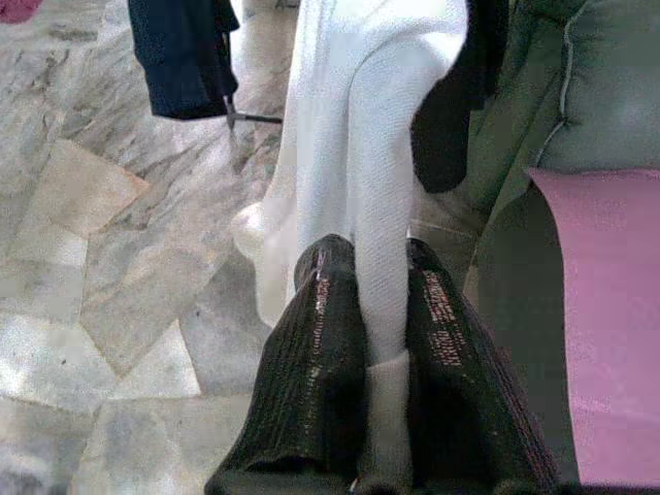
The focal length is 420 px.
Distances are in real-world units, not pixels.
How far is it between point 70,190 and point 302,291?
115.2 centimetres

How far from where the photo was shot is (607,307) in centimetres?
37.4

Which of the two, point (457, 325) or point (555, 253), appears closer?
point (457, 325)

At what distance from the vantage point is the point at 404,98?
2.75 inches

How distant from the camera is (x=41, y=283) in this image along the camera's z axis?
885mm

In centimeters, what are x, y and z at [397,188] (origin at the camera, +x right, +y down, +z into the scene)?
(1.1, -0.9, 6.7)

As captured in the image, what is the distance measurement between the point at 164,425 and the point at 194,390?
74 mm

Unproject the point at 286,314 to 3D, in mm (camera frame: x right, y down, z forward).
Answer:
(-7, 11, 67)

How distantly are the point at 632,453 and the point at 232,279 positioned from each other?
0.729 m

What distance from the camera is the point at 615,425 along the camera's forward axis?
327mm

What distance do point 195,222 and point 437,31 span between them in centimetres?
96.6

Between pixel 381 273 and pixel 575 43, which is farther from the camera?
pixel 575 43

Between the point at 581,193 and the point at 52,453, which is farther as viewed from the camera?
the point at 52,453

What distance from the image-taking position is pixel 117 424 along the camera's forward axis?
2.429 ft

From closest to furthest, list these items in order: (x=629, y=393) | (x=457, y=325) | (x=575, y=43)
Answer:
(x=457, y=325) < (x=629, y=393) < (x=575, y=43)

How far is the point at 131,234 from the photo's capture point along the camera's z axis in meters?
0.957

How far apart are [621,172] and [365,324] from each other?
0.509 metres

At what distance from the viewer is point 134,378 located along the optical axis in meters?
0.781

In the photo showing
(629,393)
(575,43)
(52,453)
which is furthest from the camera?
(52,453)

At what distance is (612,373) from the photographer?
1.131ft

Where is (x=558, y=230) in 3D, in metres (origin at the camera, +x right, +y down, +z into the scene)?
(0.227, -0.012, 0.415)

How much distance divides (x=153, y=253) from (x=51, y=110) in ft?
2.050

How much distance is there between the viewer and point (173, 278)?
35.27 inches
